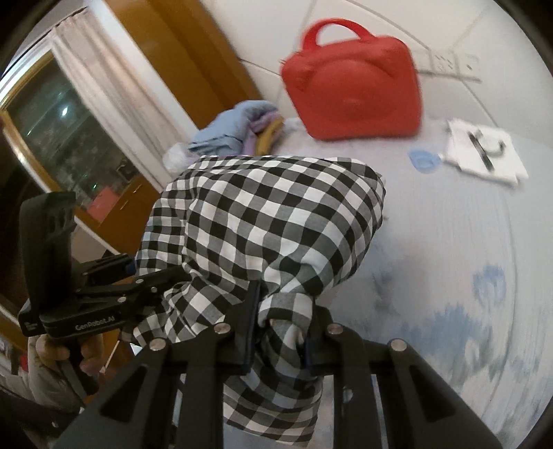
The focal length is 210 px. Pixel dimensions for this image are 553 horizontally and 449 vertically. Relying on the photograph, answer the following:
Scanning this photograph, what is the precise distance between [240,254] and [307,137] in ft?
1.699

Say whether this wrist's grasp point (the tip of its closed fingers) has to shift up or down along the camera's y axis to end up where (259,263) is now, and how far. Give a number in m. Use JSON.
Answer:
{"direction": "up", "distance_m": 0.019}

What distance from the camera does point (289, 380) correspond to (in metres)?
0.082

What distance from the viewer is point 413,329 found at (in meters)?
0.187

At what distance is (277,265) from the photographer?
105 mm

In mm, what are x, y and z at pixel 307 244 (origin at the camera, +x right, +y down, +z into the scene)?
(15, 6, 101)

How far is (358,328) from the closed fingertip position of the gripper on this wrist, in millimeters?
155

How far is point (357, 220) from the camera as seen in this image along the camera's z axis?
0.110 metres

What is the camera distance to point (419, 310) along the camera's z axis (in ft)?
0.646

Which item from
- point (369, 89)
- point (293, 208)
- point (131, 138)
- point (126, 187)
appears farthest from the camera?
point (126, 187)

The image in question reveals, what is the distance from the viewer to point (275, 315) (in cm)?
8.7

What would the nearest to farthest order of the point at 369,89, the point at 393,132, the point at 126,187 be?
1. the point at 369,89
2. the point at 393,132
3. the point at 126,187

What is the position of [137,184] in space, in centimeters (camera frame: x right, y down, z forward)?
(-98.4, -33.5, 124.6)

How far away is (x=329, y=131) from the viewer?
44.1 centimetres

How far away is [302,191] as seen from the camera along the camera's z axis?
0.117 metres

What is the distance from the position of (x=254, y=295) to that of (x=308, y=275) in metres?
0.028

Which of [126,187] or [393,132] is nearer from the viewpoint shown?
[393,132]

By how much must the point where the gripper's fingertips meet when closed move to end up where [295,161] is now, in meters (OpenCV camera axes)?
(0.012, -0.084, 0.008)

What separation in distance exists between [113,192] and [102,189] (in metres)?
0.110

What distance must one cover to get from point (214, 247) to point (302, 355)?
0.274 feet

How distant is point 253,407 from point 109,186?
1704mm

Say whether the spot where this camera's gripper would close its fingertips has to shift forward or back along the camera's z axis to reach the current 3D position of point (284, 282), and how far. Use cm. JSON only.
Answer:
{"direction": "back", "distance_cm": 3.0}

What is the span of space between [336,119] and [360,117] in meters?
0.054

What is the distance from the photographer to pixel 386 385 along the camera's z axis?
0.055 meters

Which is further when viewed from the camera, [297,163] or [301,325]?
[297,163]

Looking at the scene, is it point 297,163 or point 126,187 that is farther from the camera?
point 126,187

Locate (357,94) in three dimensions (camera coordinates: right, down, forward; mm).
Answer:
(154, -260, 318)
